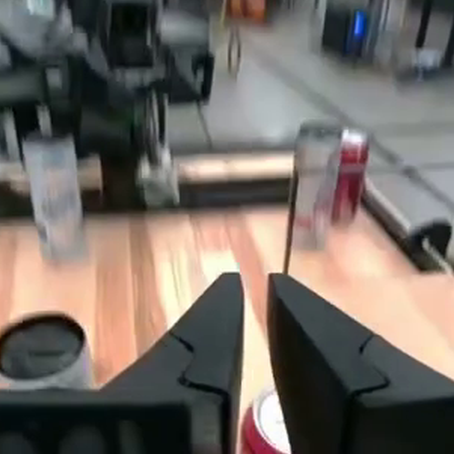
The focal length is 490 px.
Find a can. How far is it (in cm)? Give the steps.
Pixel: (352, 154)
Edge pixels: (345, 223), (356, 132)
Span in pixels = sqrt((356 - 345)**2 + (223 - 132)**2) = 92 px
Actual span ~ 13.3 cm
Depth = focal length * actual span / span in pixels = 490 * 13.3 / 92 = 70.8 cm
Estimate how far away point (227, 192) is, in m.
0.761
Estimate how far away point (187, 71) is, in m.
0.503
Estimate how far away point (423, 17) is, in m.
4.433
